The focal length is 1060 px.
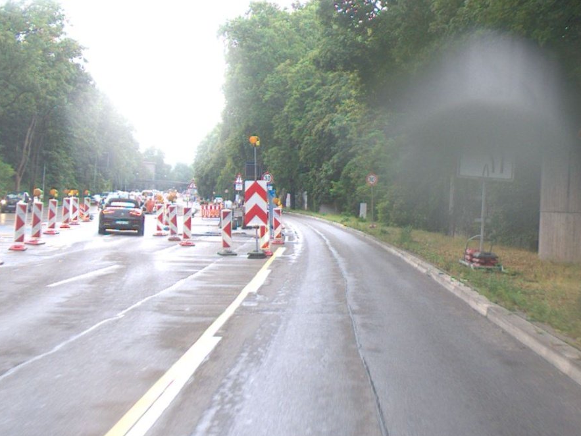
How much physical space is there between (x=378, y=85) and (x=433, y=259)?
22.2 m

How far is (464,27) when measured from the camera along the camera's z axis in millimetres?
24796

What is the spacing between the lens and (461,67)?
25.7 metres

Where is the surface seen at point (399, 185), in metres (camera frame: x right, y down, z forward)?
(6.45, -1.86, 62.95)

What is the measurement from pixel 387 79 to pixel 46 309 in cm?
3494

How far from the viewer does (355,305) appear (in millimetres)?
15815

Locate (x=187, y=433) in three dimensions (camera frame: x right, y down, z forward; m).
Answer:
(-0.68, 1.37, 7.19)

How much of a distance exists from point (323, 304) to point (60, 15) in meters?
66.6

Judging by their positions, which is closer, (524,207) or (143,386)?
(143,386)

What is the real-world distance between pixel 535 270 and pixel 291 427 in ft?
52.4

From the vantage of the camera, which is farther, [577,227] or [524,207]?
[524,207]

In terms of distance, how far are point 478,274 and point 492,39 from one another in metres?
5.70

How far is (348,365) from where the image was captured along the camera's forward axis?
10.00 metres

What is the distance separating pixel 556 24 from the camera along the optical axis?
865 inches

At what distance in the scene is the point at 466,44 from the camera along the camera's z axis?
22553 mm

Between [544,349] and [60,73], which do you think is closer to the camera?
[544,349]

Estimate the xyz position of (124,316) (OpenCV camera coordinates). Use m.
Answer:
(-2.15, 1.22, 14.05)

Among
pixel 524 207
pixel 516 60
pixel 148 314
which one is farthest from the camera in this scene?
pixel 524 207

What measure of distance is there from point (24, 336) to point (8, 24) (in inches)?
2778

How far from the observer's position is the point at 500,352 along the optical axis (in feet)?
36.4

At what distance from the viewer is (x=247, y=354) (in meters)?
10.7

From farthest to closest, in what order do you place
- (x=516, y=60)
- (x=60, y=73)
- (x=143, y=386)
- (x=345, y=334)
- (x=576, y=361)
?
(x=60, y=73) → (x=516, y=60) → (x=345, y=334) → (x=576, y=361) → (x=143, y=386)

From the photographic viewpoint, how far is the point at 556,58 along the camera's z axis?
2276cm
